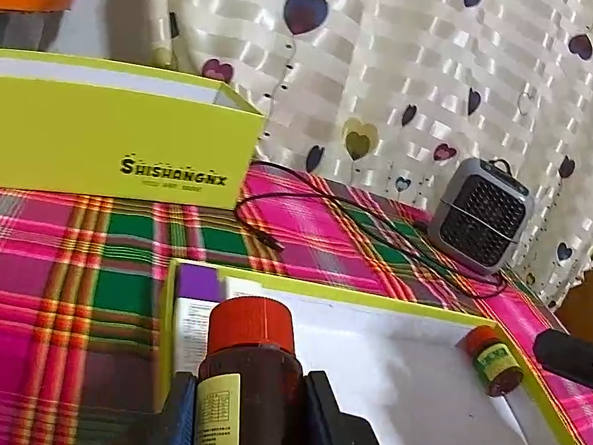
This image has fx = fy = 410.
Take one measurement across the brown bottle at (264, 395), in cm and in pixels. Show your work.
True size: about 3.1 cm
Edge pixels: (194, 395), (306, 395)
Size in the image = 306 - 194 = 112 px
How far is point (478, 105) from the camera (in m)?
0.68
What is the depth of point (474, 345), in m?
0.30
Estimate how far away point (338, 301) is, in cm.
26.6
